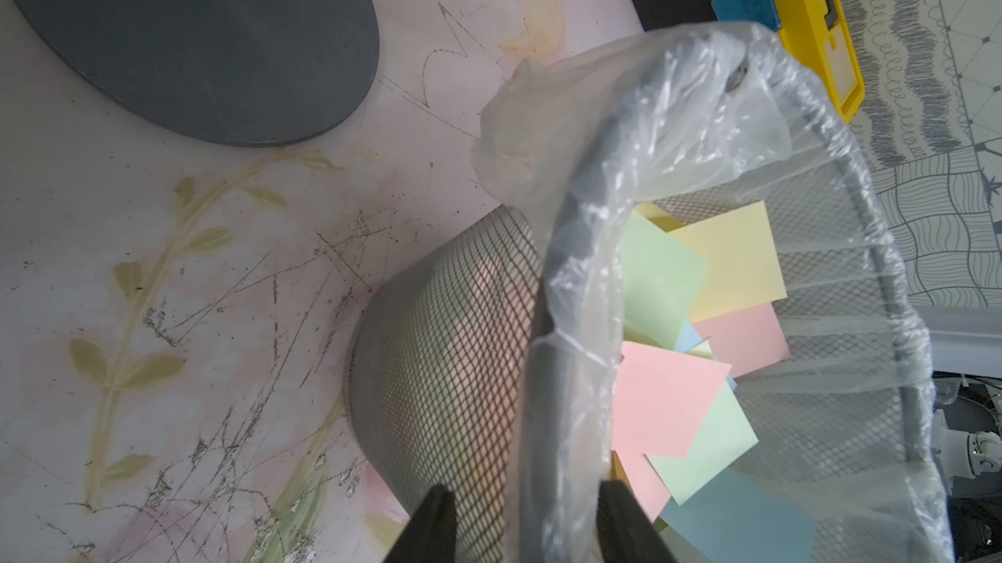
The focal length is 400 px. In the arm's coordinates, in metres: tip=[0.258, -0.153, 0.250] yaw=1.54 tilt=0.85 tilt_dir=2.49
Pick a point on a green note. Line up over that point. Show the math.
Green note: pixel (662, 267)
Going straight down, the gripper lands at: (449, 464)
Error right in the image ≈ 0.103 m
Error up in the image ≈ 0.075 m
Image right, in the arm's axes = (cos(yaw), sin(yaw)) = (cos(1.54), sin(1.54)) = (0.031, 1.000)
Image up, in the arm's axes = (-sin(yaw), cos(yaw)) = (-1.000, 0.031)
Move = error right × image right + error up × image up = 0.103 × (0.031, 1.000) + 0.075 × (-1.000, 0.031) = (-0.072, 0.105) m
Target = tip + move = (0.258, -0.153) + (-0.072, 0.105) = (0.186, -0.048) m
Distance to move = √((-0.072)² + 0.105²) = 0.127 m
Lined up already (within 0.02 m)? 0.127 ≥ 0.02, so no
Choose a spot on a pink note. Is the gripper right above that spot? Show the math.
Pink note: pixel (745, 334)
Going straight down, the gripper lands at: (449, 464)
Error right in the image ≈ 0.173 m
Error up in the image ≈ 0.047 m
Image right, in the arm's axes = (cos(yaw), sin(yaw)) = (cos(1.54), sin(1.54)) = (0.031, 1.000)
Image up, in the arm's axes = (-sin(yaw), cos(yaw)) = (-1.000, 0.031)
Move = error right × image right + error up × image up = 0.173 × (0.031, 1.000) + 0.047 × (-1.000, 0.031) = (-0.042, 0.174) m
Target = tip + move = (0.258, -0.153) + (-0.042, 0.174) = (0.216, 0.021) m
Distance to move = √((-0.042)² + 0.174²) = 0.179 m
Lined up (within 0.02 m)? 0.179 ≥ 0.02, so no
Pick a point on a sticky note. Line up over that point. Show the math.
Sticky note: pixel (745, 526)
Going straight down, the gripper lands at: (449, 464)
Error right in the image ≈ 0.165 m
Error up in the image ≈ -0.048 m
Image right, in the arm's axes = (cos(yaw), sin(yaw)) = (cos(1.54), sin(1.54)) = (0.031, 1.000)
Image up, in the arm's axes = (-sin(yaw), cos(yaw)) = (-1.000, 0.031)
Move = error right × image right + error up × image up = 0.165 × (0.031, 1.000) + (-0.048) × (-1.000, 0.031) = (0.053, 0.164) m
Target = tip + move = (0.258, -0.153) + (0.053, 0.164) = (0.311, 0.011) m
Distance to move = √(0.053² + 0.164²) = 0.172 m
Lined up already (within 0.02 m)? 0.172 ≥ 0.02, so no
